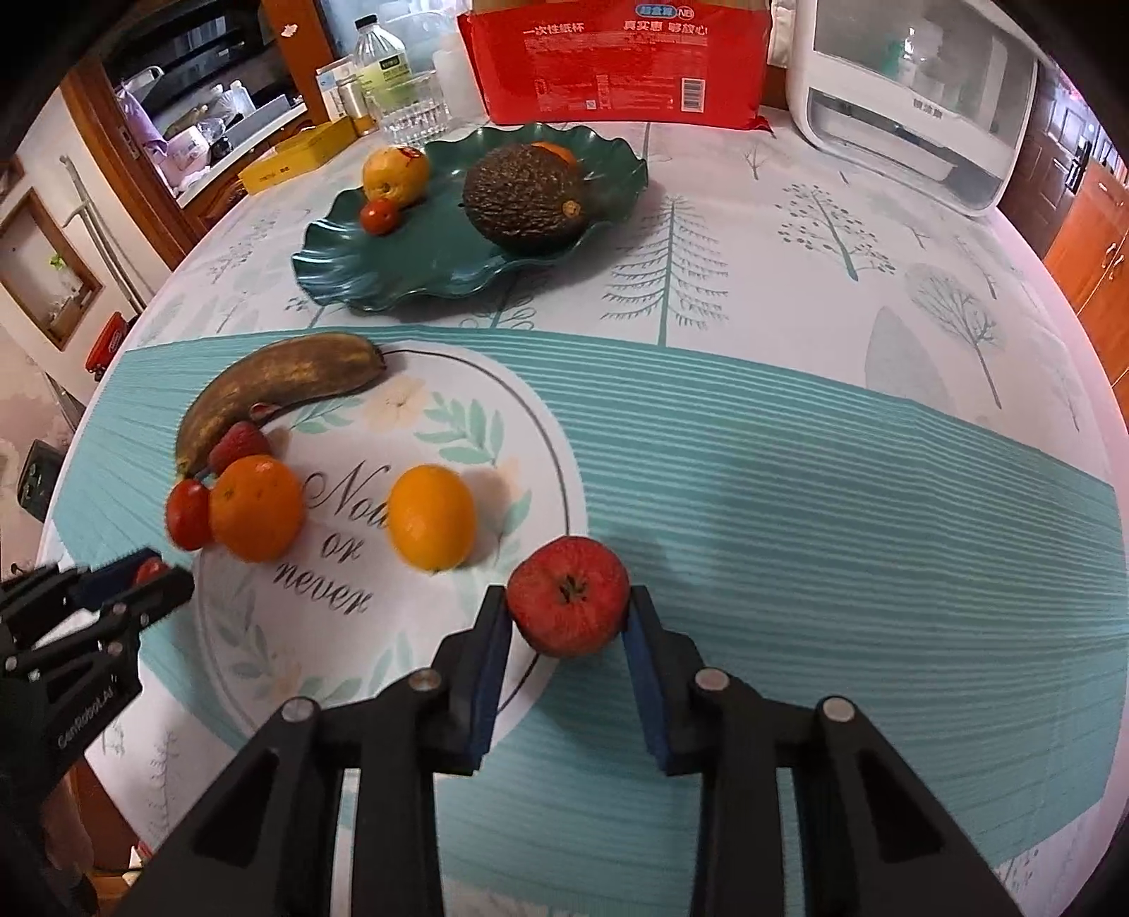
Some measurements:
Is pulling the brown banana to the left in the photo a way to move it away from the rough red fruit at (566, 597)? yes
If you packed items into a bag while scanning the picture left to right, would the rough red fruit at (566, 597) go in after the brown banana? yes
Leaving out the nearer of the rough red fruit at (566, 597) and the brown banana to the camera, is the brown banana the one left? yes
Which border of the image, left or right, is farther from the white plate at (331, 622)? right
